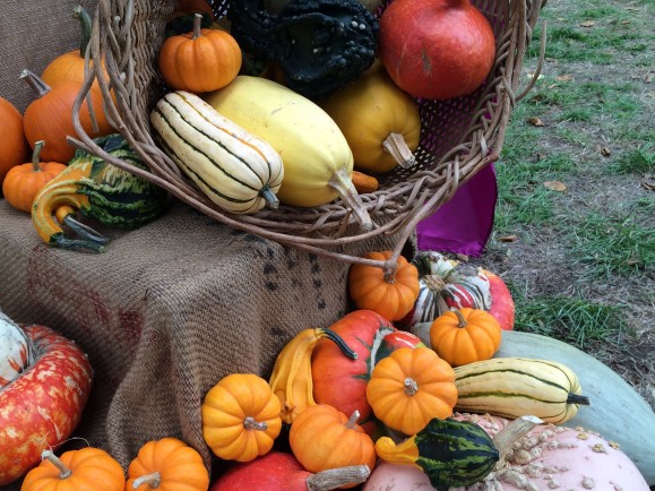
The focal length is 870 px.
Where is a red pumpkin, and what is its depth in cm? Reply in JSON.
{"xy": [354, 372], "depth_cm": 94.3}
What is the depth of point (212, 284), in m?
0.845
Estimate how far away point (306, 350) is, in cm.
94.8
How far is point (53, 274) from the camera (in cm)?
91.5
